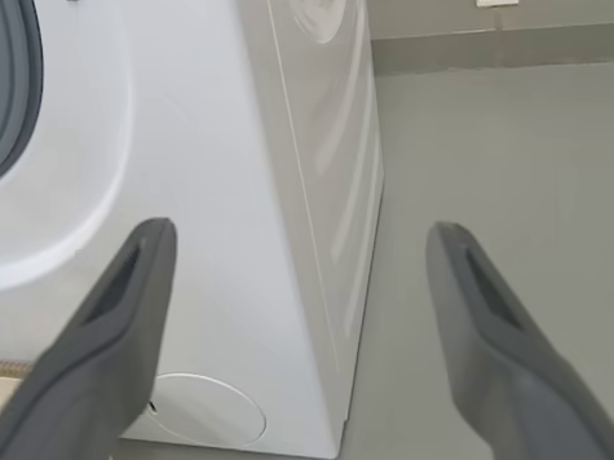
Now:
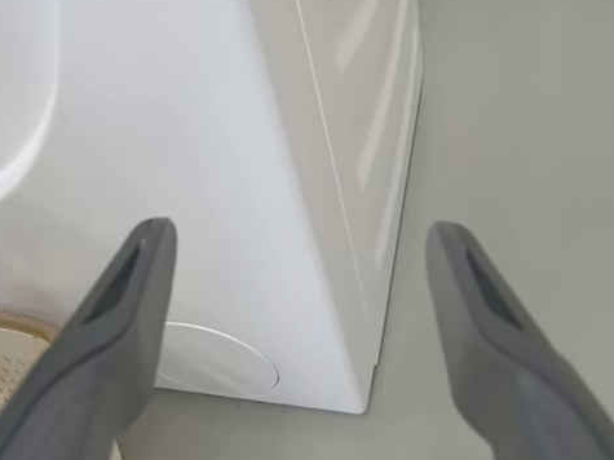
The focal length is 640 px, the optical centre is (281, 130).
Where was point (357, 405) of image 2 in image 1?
[332, 452]
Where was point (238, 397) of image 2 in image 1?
[228, 451]
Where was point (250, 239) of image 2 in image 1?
[250, 298]
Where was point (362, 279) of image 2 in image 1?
[334, 341]
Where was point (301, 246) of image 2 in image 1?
[289, 302]
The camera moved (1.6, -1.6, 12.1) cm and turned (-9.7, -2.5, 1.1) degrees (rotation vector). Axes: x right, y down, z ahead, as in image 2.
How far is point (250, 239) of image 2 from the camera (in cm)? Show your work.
Same point in image 1: (250, 298)
Lens distortion: small
Without the rotation = (250, 298) rotated by (9.7, 2.5, -1.1) degrees = (281, 186)
Disparity in y = 186 - 239 = -53 px
Pixels from centre = 186 - 130 = 56 px
Depth = (focal length × move down - pixels from centre × move ahead) / disparity = (640 × (-1.6) - 56 × 12.1) / (-53) = (-1024 - 677.6) / (-53) = -1701.6 / (-53) = 32.1 cm
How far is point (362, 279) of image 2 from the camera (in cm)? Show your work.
Same point in image 1: (334, 341)
Lens distortion: small
Without the rotation = (334, 341) rotated by (9.7, 2.5, -1.1) degrees = (363, 226)
Disparity in y = 226 - 279 = -53 px
Pixels from centre = 226 - 130 = 96 px
Depth = (focal length × move down - pixels from centre × move ahead) / disparity = (640 × (-1.6) - 96 × 12.1) / (-53) = (-1024 - 1161.6) / (-53) = -2185.6 / (-53) = 41.2 cm
